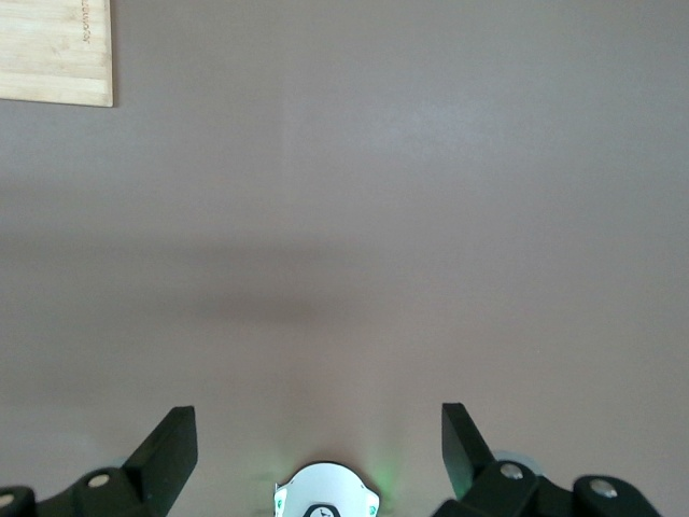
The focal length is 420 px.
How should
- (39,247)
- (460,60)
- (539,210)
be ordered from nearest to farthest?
1. (460,60)
2. (539,210)
3. (39,247)

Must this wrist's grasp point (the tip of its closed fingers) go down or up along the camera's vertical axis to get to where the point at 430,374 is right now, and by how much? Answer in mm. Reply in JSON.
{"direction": "down", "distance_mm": 132}

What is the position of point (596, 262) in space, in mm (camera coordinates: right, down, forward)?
(392, 3, 649)

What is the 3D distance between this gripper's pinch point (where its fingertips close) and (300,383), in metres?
0.573

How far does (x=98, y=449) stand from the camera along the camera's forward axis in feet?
2.475

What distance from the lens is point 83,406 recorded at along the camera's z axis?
0.737m

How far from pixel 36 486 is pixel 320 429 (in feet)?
1.811

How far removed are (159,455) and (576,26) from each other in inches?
28.04

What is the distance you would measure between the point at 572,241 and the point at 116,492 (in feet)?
2.246

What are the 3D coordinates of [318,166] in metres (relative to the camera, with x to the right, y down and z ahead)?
(-0.044, -0.143, 0.637)

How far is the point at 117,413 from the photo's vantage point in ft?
2.419

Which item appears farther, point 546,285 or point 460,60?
point 546,285

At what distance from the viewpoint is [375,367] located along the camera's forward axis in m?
0.700

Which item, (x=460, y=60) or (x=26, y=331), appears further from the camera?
(x=26, y=331)

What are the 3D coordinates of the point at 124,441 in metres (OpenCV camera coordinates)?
(-0.404, 0.328, 0.749)

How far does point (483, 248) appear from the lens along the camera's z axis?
2.140ft

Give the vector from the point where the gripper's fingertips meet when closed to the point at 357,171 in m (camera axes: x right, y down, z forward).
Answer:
(0.027, -0.195, 0.472)

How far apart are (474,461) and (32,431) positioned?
91.6 cm

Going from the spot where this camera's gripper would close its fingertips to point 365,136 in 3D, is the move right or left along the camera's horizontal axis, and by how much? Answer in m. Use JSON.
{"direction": "right", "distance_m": 0.038}

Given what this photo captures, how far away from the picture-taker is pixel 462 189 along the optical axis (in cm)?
63.5

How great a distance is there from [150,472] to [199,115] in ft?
1.991

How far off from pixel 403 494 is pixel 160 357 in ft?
1.625

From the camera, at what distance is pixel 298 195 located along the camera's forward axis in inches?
25.47

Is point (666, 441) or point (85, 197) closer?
point (85, 197)

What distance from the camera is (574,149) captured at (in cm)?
61.7

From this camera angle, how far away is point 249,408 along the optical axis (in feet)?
2.380

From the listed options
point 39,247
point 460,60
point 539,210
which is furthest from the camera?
point 39,247
